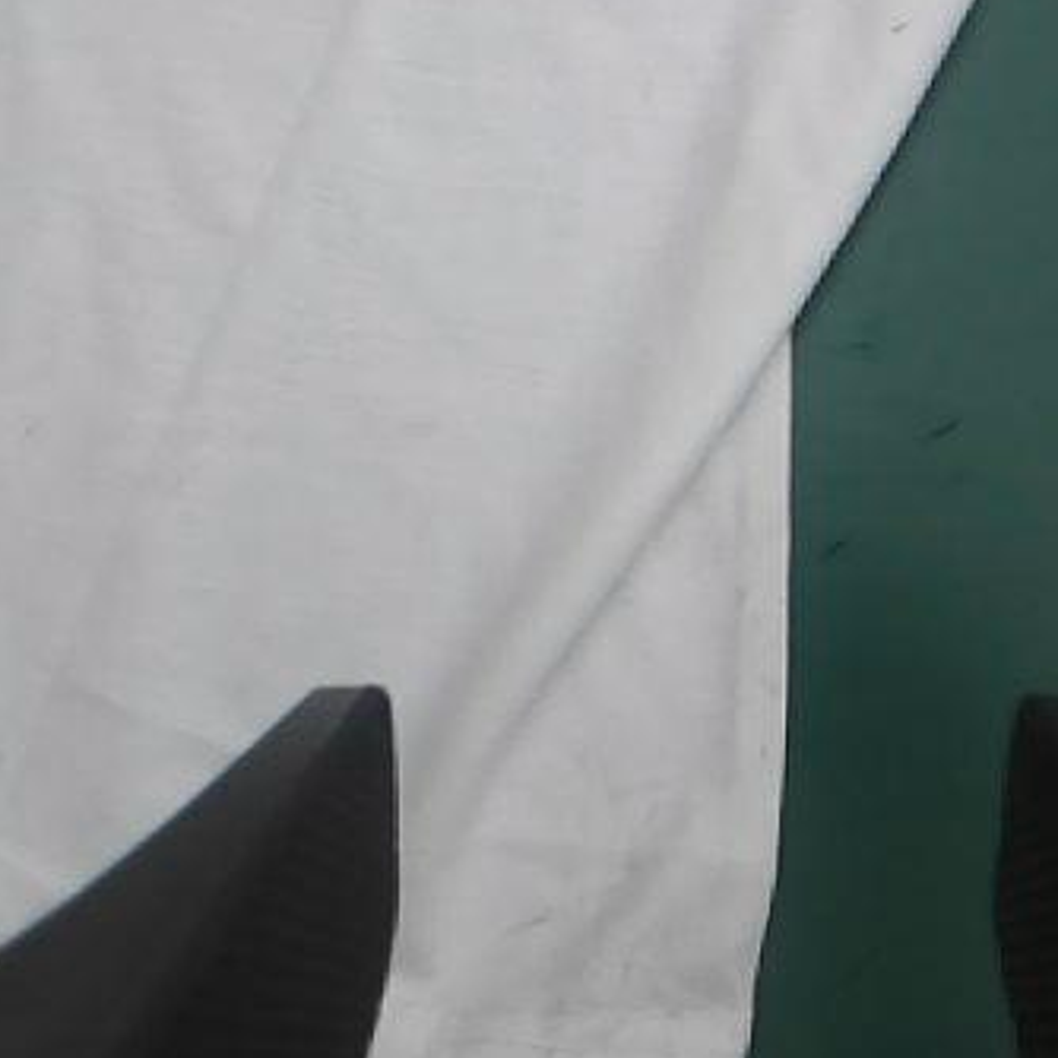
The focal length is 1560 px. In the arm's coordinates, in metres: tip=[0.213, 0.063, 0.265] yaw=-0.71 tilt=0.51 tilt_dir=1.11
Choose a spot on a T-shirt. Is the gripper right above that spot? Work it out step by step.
T-shirt: at (593, 977)
Going straight down, the gripper lands at: (809, 681)
Gap right in the picture ≈ -0.040 m
Gap up in the picture ≈ -0.057 m
Picture right, in the arm's axes = (cos(yaw), sin(yaw)) = (cos(-0.71), sin(-0.71)) = (0.758, -0.652)
Picture up, in the arm's axes = (-sin(yaw), cos(yaw)) = (0.652, 0.758)
Move = gap right × picture right + gap up × picture up = -0.040 × (0.758, -0.652) + (-0.057) × (0.652, 0.758) = (-0.067, -0.017) m
Target = tip + move = (0.213, 0.063) + (-0.067, -0.017) = (0.146, 0.046) m
Distance to move = √((-0.067)² + (-0.017)²) = 0.069 m
Lined up (within 0.02 m)? 0.069 ≥ 0.02, so no
